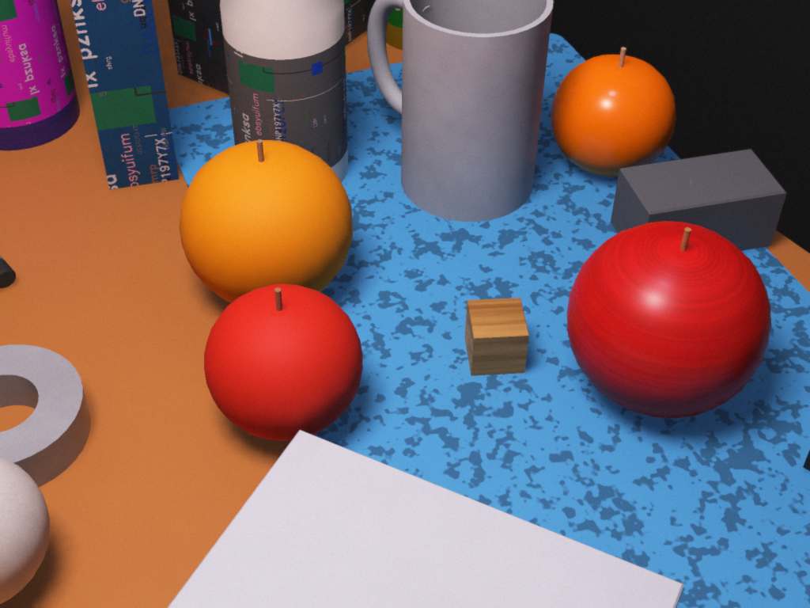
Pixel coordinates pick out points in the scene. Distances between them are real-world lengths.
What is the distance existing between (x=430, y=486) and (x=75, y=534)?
5.48 inches

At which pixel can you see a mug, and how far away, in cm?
(466,100), 53.5 cm

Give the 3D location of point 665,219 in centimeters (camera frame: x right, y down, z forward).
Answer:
(12.3, -4.0, 54.0)

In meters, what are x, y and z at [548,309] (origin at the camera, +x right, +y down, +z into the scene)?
(0.067, 0.003, 0.537)

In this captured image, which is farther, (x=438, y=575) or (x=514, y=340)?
(x=514, y=340)

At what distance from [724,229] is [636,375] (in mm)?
140

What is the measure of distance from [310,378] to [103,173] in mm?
233

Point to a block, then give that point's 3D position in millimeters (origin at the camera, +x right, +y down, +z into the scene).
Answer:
(703, 196), at (142, -51, 544)

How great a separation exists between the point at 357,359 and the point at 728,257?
15.2 centimetres

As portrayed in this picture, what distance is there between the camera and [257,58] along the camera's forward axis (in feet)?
1.76

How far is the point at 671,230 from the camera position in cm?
46.3

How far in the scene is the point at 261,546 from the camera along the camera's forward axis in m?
0.41

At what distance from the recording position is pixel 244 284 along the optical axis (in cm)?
49.6

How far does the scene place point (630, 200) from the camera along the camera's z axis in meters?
0.56

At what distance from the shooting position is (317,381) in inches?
17.40

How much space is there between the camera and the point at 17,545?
393 millimetres

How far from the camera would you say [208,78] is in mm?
667

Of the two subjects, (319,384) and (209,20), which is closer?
(319,384)

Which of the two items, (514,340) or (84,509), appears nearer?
(84,509)
